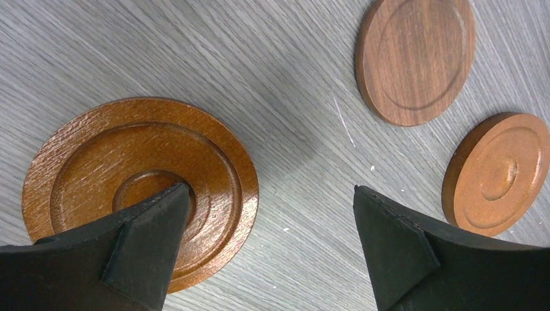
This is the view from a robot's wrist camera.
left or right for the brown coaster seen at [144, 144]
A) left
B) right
A
